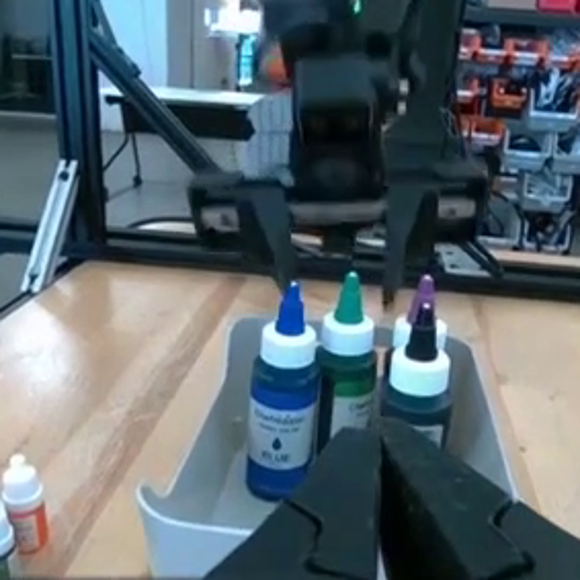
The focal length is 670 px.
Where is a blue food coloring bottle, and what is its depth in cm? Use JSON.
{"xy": [287, 374], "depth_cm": 32.6}
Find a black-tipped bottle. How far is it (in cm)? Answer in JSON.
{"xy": [419, 400], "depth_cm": 30.9}
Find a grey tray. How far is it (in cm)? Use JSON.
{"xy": [191, 537], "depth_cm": 21.9}
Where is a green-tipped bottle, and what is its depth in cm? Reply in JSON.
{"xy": [345, 355], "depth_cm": 35.1}
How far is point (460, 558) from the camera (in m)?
0.063
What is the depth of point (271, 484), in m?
0.351
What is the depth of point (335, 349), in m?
0.351
